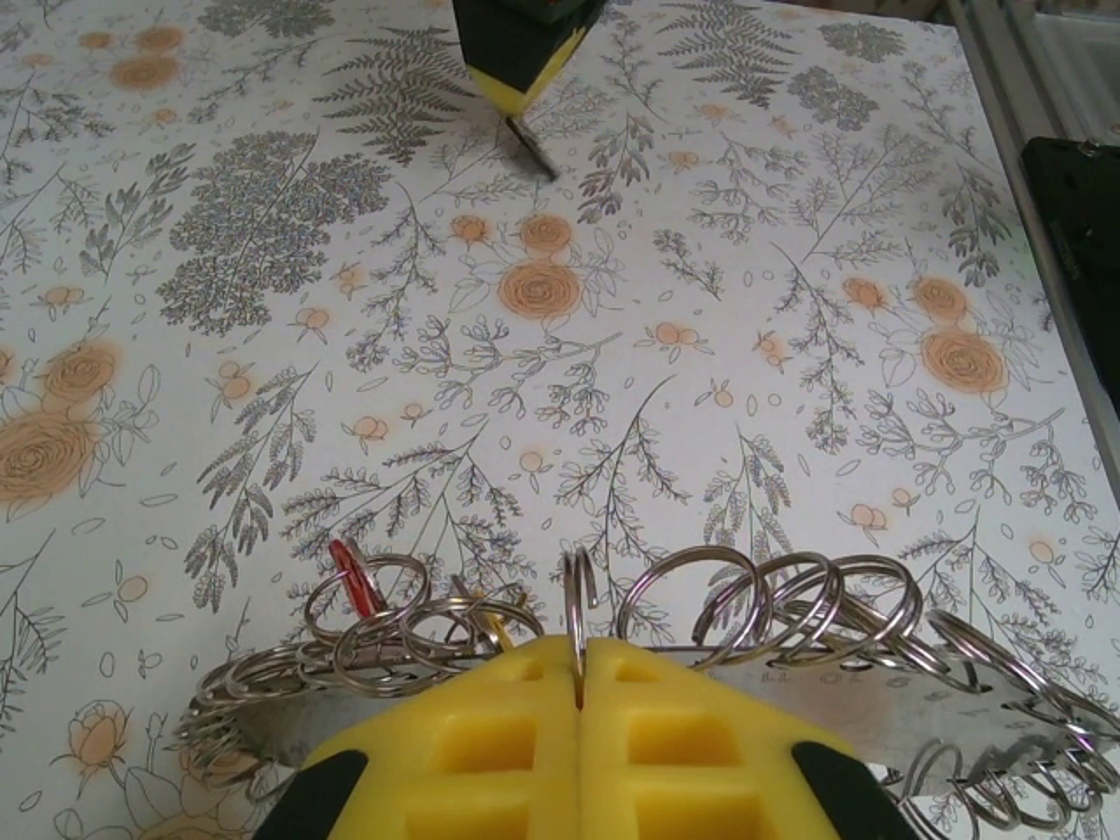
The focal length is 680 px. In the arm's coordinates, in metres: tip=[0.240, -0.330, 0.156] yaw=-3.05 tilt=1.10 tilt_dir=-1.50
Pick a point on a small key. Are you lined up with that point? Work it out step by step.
Small key: pixel (529, 147)
Spot straight below the gripper: (562, 812)
Offset right in the picture ~ -0.018 m
Offset up in the picture ~ 0.332 m
Picture right, in the arm's axes = (cos(yaw), sin(yaw)) = (cos(-3.05), sin(-3.05)) = (-0.996, -0.091)
Picture up, in the arm's axes = (-sin(yaw), cos(yaw)) = (0.091, -0.996)
Move = offset right * picture right + offset up * picture up = -0.018 * (-0.996, -0.091) + 0.332 * (0.091, -0.996) = (0.048, -0.329) m
New position = tip + move = (0.240, -0.330) + (0.048, -0.329) = (0.288, -0.659) m
Length of the move = sqrt(0.048**2 + (-0.329)**2) = 0.332 m
Lined up (within 0.02 m)? 0.332 >= 0.02, so no
